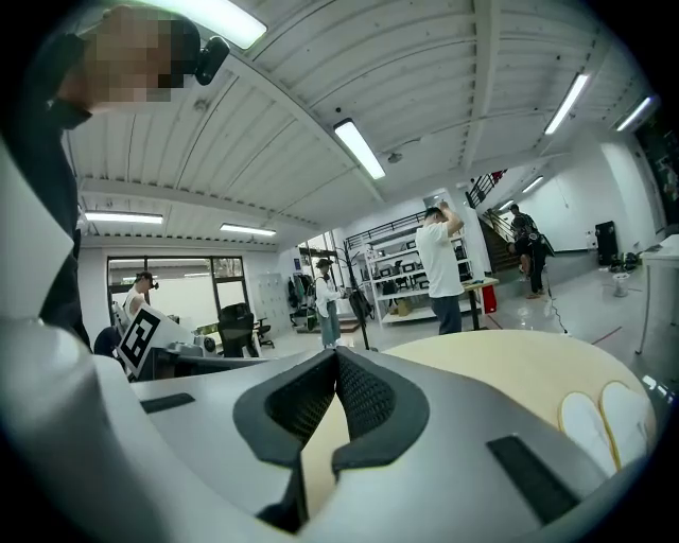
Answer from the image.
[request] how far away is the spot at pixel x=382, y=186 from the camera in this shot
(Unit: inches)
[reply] 129.5 in.
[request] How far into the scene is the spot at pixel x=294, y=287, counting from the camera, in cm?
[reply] 573.7 cm.
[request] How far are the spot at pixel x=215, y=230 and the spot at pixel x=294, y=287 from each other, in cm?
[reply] 323.4 cm.
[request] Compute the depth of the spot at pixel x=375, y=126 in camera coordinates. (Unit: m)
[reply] 1.689 m.
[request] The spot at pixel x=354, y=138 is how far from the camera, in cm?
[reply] 145.0 cm.
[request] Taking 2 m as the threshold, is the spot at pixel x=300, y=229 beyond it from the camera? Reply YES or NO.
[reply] YES.
